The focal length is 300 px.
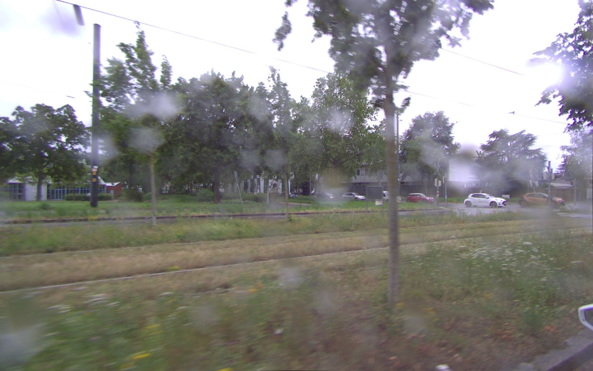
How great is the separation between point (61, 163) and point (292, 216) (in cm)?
2921

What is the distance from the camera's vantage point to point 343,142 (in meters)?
41.0

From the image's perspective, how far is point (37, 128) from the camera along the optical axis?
27.1 metres

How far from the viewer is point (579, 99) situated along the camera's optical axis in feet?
22.8

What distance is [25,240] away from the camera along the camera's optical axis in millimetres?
7583

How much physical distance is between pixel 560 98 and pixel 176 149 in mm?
26933

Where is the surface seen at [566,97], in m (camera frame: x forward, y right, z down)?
(6.85, 6.04, -1.94)

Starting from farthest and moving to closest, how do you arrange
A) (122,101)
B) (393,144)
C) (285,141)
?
(393,144), (285,141), (122,101)

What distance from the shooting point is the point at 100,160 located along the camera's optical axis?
2786 centimetres

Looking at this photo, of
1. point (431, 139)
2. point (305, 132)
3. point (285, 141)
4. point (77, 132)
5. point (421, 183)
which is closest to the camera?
point (285, 141)

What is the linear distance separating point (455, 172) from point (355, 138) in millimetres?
38484

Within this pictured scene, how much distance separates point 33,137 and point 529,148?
3852 inches

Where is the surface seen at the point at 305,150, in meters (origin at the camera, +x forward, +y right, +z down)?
(41.62, 0.92, -4.95)

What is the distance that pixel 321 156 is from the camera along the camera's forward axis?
142 feet

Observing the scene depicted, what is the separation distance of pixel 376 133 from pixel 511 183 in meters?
32.0

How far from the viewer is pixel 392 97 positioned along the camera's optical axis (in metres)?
3.25

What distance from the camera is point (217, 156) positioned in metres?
26.1

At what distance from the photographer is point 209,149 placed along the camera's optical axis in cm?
2664

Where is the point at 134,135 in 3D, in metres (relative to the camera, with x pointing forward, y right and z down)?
(10.72, -5.77, -1.77)

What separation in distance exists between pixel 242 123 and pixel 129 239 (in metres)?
19.3

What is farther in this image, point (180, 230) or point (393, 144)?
point (393, 144)

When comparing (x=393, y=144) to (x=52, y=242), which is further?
(x=393, y=144)

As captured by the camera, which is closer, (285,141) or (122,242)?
(122,242)
